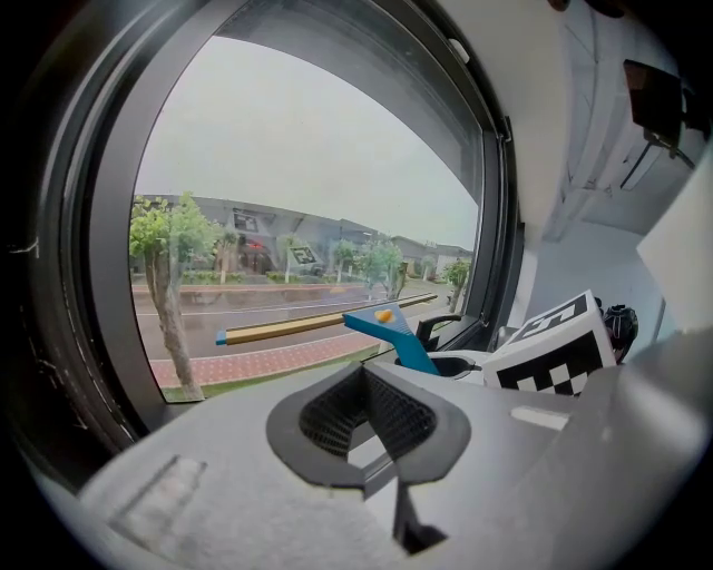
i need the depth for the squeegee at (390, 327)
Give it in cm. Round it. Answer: Roughly 18 centimeters
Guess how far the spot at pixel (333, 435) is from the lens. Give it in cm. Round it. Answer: Roughly 7 centimeters
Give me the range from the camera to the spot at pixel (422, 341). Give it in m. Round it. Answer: Roughly 0.29 meters
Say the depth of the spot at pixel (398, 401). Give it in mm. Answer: Roughly 71 millimeters
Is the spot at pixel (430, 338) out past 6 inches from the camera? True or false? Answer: True
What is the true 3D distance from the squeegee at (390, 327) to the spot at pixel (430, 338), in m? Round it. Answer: Roughly 0.17 meters
